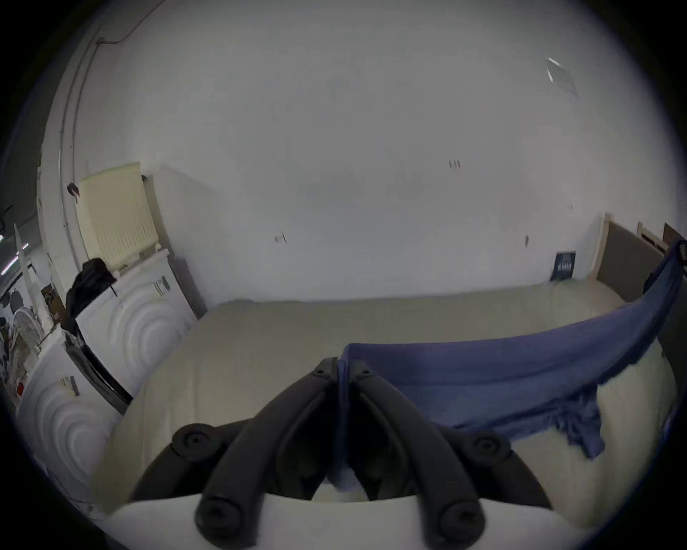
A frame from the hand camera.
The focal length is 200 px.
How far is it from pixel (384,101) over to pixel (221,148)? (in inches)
roughly 24.1 in
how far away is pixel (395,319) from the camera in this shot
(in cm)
roughly 60.6 cm
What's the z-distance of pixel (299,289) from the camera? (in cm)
roughly 84.9 cm
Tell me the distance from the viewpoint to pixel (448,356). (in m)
roughly 0.150 m
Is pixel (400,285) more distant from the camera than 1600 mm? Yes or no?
no
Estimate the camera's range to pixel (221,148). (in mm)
roughly 590 mm
